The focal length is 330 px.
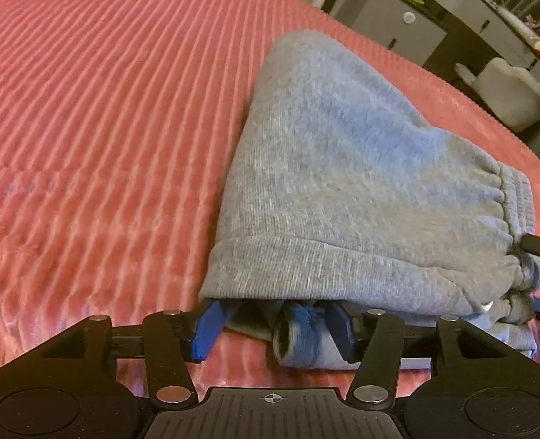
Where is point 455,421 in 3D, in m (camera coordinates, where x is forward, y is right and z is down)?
(0.048, 0.035, 0.039)

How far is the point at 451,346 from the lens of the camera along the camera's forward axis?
0.075m

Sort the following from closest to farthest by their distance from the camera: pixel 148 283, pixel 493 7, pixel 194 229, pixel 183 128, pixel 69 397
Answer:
pixel 69 397 < pixel 148 283 < pixel 194 229 < pixel 183 128 < pixel 493 7

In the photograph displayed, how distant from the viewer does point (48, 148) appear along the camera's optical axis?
0.186 metres

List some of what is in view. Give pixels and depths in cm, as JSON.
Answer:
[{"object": "grey upholstered seat", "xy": [513, 96], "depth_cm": 113.9}, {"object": "grey sweatpants", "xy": [342, 190], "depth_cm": 18.8}, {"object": "dark dresser", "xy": [449, 19], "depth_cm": 118.7}]

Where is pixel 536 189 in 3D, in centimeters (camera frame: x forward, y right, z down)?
(53.4, 55.9, -6.2)

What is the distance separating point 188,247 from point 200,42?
24.4 cm

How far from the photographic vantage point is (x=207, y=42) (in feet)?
1.055

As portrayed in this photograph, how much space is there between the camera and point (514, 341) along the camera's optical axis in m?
0.205

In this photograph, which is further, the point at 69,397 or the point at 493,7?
the point at 493,7

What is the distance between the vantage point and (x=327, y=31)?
1.576 ft

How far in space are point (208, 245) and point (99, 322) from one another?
0.112 meters

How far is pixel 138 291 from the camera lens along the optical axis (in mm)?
164

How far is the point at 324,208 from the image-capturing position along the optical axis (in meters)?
0.171

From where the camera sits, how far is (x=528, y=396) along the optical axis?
47 millimetres

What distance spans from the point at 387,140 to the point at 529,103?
1.461 meters

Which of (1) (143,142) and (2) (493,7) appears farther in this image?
(2) (493,7)

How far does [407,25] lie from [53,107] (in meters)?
1.489
